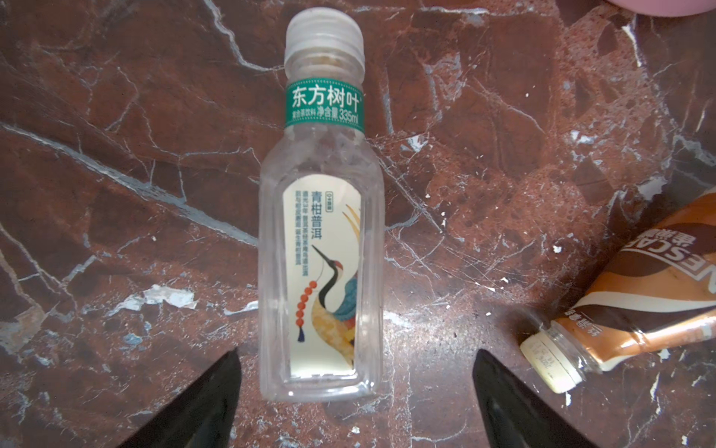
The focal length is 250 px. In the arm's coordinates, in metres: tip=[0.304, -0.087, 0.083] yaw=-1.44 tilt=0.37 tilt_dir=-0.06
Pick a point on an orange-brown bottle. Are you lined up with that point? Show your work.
Orange-brown bottle: pixel (647, 305)
Where the gripper would land: (345, 292)
Offset right in the picture ≈ 0.169 m
Offset up in the picture ≈ 0.002 m
Picture right, in the arm's axes = (cos(yaw), sin(yaw)) = (cos(-1.44), sin(-1.44)) = (0.130, -0.991)
Picture up, in the arm's axes = (-sin(yaw), cos(yaw)) = (0.991, 0.130)
Move = offset right × picture right + offset up × picture up = 0.169 × (0.130, -0.991) + 0.002 × (0.991, 0.130) = (0.024, -0.167) m
Target = tip + move = (0.304, -0.087) + (0.024, -0.167) = (0.328, -0.254) m
Distance to move = √(0.024² + (-0.167)²) = 0.169 m
Lined up (within 0.02 m)? 0.169 ≥ 0.02, so no
